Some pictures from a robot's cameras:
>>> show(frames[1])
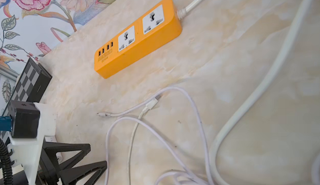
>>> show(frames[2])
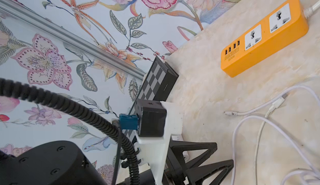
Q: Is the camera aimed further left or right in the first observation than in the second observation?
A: right
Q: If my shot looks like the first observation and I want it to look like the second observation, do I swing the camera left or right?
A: left
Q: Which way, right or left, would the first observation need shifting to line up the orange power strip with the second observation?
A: right
